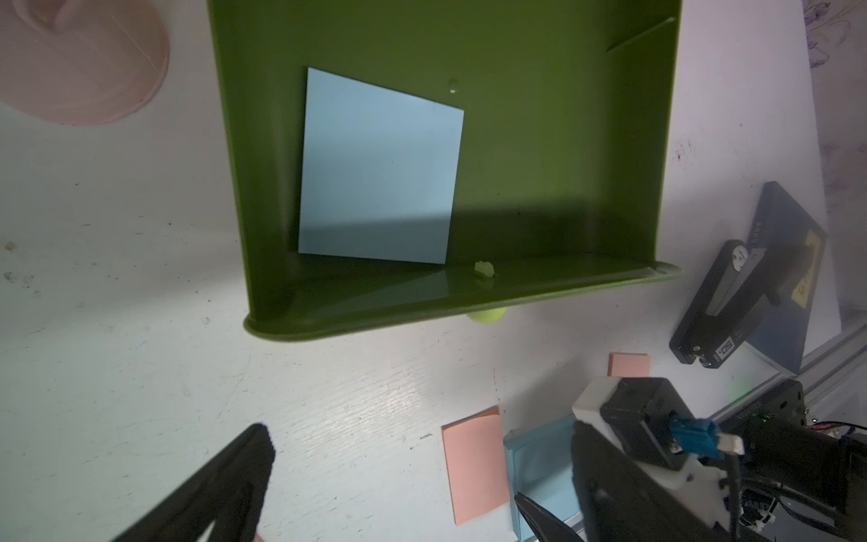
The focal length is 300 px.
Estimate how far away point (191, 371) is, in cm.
18.8
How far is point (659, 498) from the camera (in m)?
0.068
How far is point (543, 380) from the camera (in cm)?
27.1
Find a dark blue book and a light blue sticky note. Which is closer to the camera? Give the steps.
Dark blue book: at (784, 224), depth ≈ 37.0 cm
Light blue sticky note: at (380, 136), depth ≈ 14.6 cm
Depths: 14.6 < 37.0
Closer to the camera: light blue sticky note
